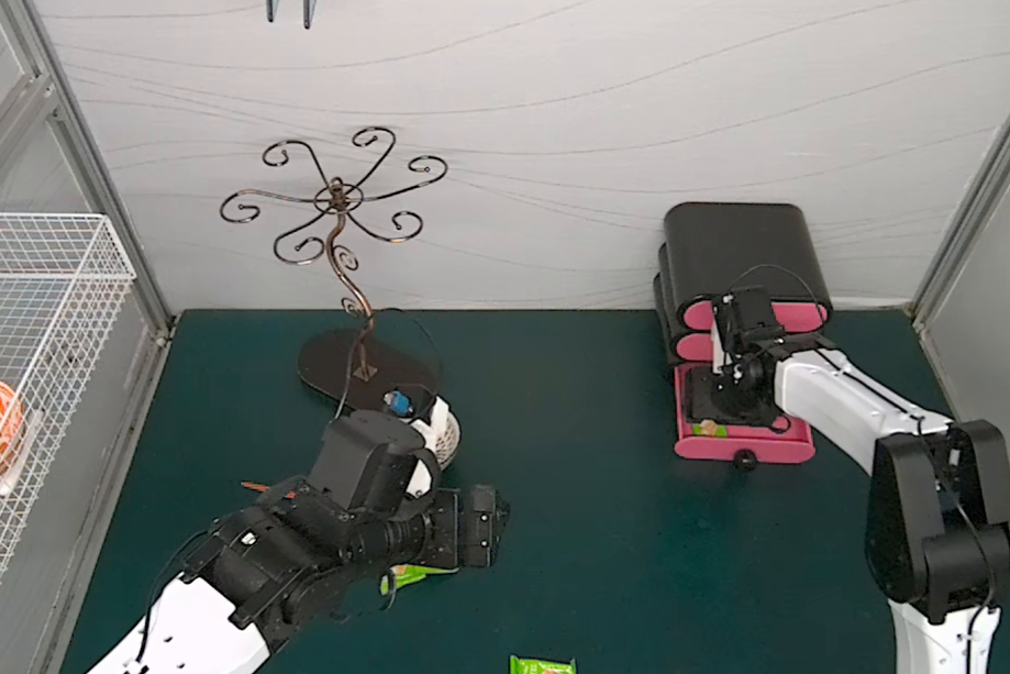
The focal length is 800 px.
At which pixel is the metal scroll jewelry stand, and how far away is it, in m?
(336, 366), 1.145 m
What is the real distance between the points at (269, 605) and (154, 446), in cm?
71.2
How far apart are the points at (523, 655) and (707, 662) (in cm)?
20.9
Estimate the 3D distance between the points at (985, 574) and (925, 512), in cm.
6.5
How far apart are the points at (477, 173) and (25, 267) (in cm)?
55.1
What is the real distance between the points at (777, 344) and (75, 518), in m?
0.909
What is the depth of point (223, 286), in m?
1.229
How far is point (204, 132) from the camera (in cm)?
102.5
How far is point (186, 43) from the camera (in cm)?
94.7
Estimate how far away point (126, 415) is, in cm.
118.4
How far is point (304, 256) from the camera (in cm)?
83.9
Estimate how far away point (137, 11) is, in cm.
92.5
